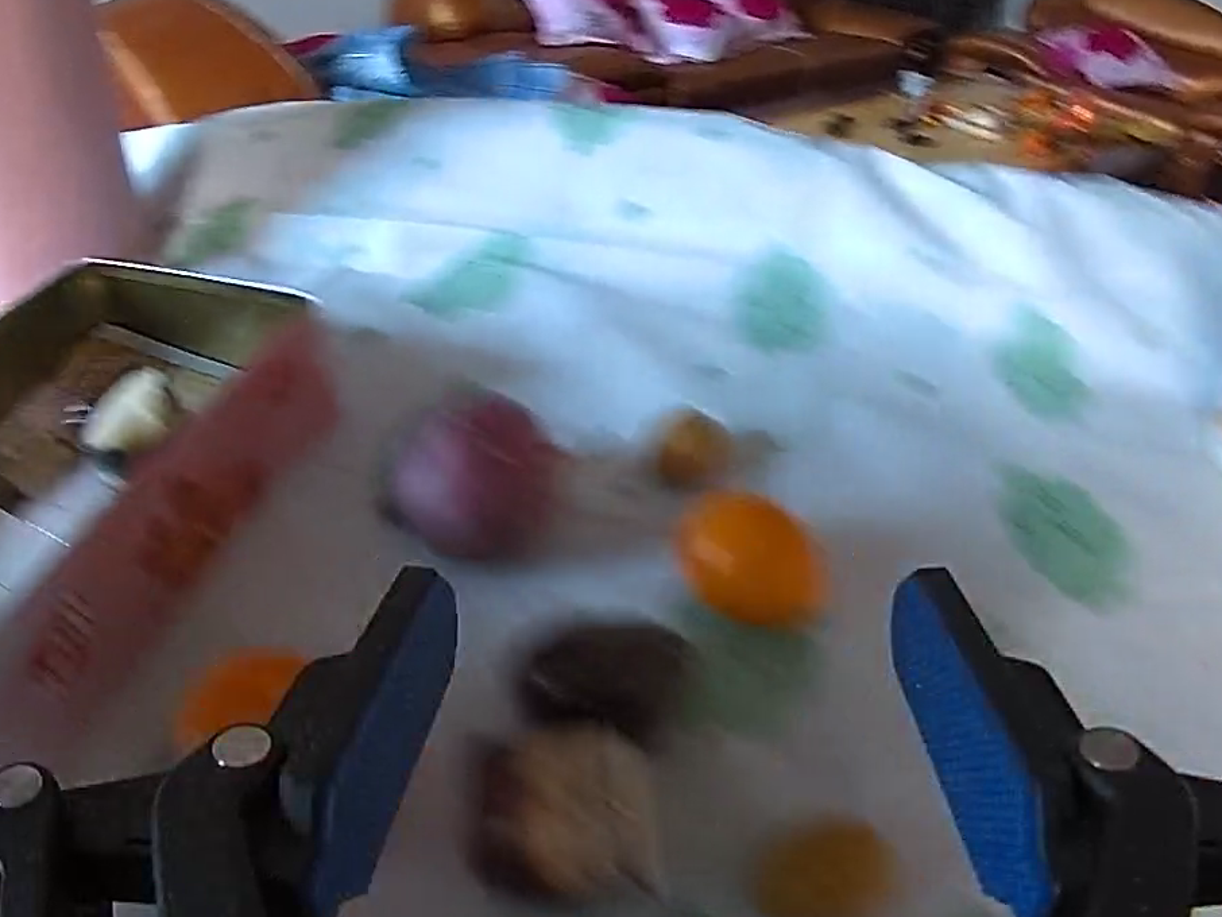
How wide is the round orange fruit at <745, 554>, so I know how far to open the claw, in millimetres? 39
